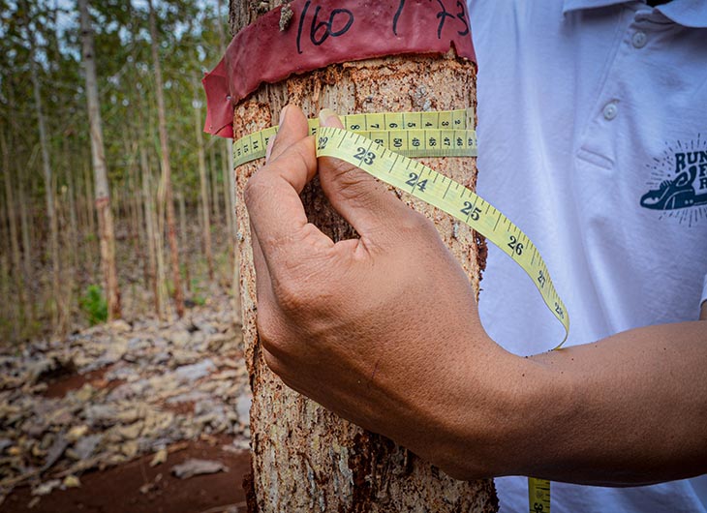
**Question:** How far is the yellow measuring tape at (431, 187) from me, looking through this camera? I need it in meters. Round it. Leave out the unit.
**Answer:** 0.26

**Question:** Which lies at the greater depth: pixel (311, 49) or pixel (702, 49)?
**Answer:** pixel (702, 49)

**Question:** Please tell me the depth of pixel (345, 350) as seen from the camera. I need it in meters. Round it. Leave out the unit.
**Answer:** 0.21

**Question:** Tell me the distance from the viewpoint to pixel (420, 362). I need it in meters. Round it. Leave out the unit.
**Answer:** 0.21

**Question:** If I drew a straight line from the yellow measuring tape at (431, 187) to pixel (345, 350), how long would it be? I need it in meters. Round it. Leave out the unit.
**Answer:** 0.09

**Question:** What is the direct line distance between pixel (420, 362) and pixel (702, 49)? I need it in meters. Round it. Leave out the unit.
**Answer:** 0.28

